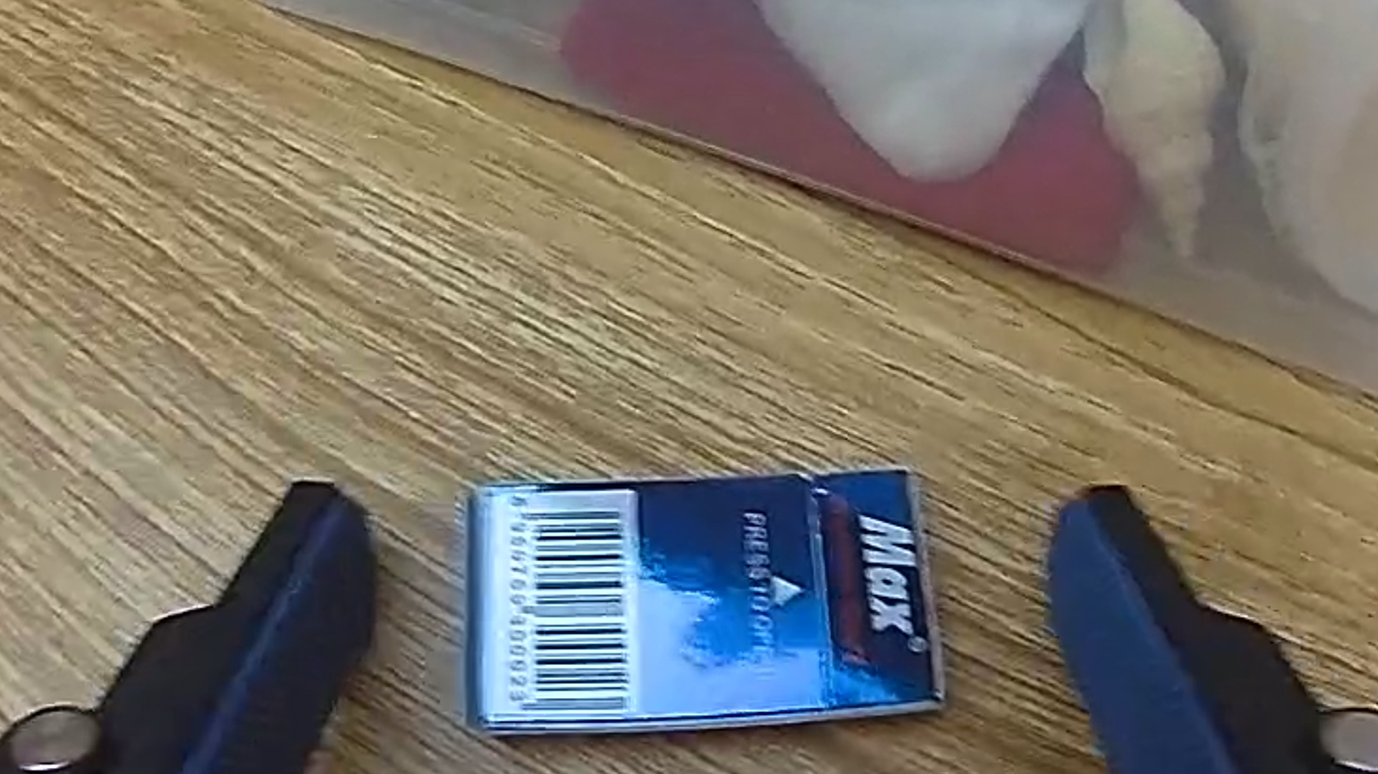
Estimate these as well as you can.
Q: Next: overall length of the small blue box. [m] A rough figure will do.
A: approximately 0.05 metres
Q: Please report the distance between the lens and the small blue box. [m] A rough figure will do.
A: approximately 0.11 metres
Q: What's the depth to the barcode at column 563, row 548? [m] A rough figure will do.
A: approximately 0.12 metres
